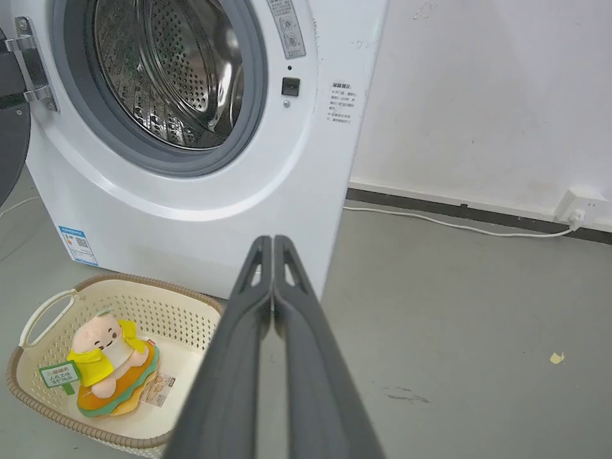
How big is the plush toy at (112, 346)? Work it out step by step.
Real size ≈ 16.9 cm
Opposite edges: (105, 311), (125, 413)
Size in the image = sqrt((125 - 105)^2 + (413 - 311)^2) = 104 px
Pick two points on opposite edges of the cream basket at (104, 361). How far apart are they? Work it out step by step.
Real size ≈ 24.9 cm
Opposite edges: (75, 431), (140, 278)
Size in the image = sqrt((140 - 75)^2 + (431 - 278)^2) = 166 px
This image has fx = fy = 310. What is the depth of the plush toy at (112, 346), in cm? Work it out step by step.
Depth = focal length * real size / size in the image = 310 * 16.9 / 104 = 50.4 cm
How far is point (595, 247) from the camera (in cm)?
88.9
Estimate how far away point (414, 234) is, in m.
0.93
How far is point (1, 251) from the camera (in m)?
0.83
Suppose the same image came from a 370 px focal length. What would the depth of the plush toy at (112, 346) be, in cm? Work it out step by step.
Depth = focal length * real size / size in the image = 370 * 16.9 / 104 = 60.1 cm
